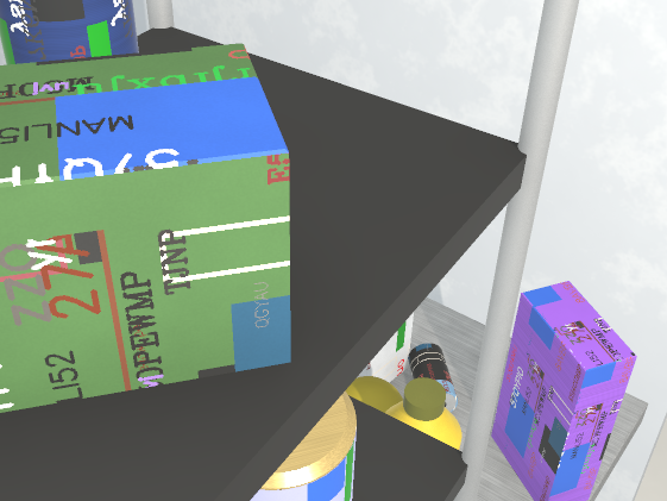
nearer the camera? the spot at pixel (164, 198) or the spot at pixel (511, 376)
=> the spot at pixel (164, 198)
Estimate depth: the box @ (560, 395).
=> 65.5 centimeters
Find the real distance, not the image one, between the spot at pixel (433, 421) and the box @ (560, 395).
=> 9.8 centimeters
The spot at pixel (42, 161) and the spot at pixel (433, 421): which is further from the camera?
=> the spot at pixel (433, 421)
